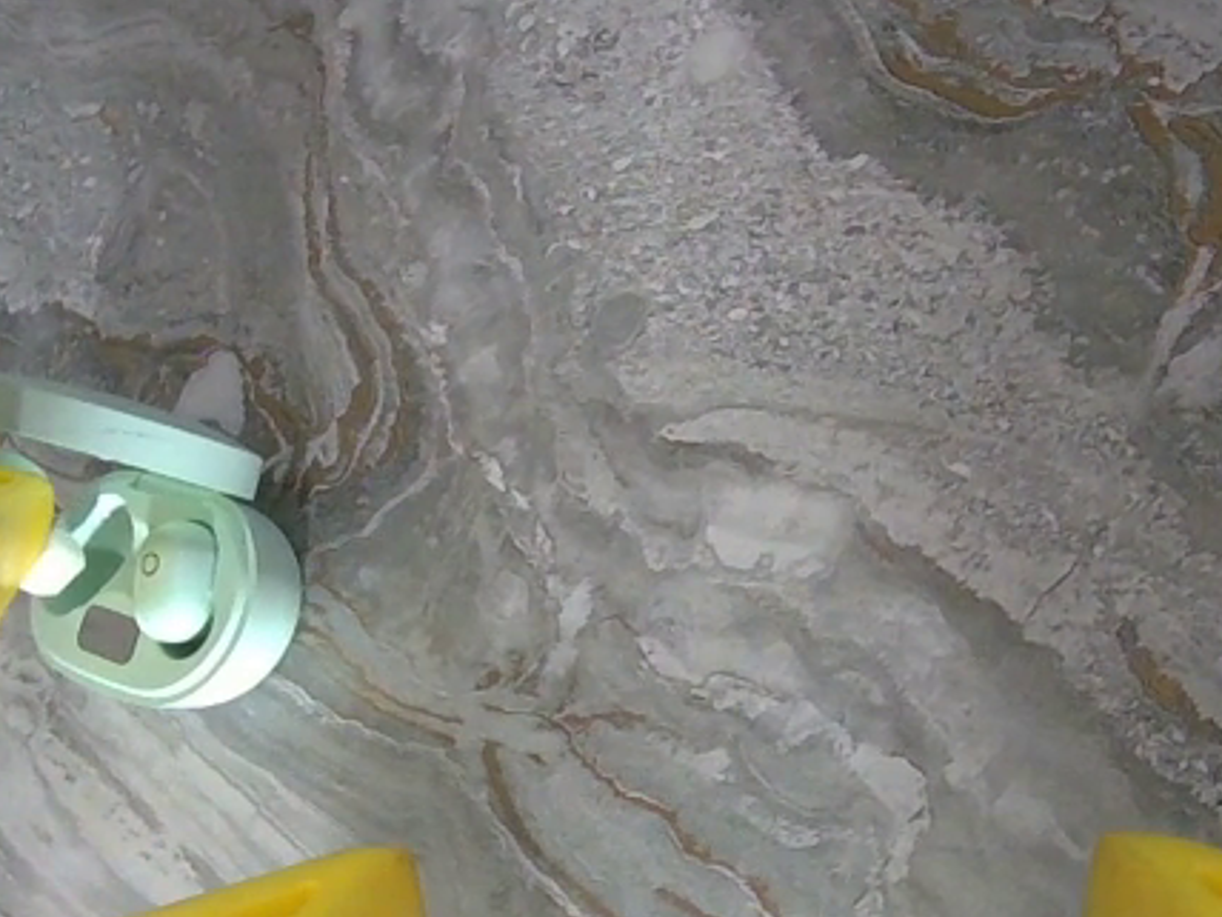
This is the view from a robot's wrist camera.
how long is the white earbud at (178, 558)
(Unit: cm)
Roughly 2.1 cm.
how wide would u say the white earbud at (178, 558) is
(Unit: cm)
Roughly 1.4 cm.
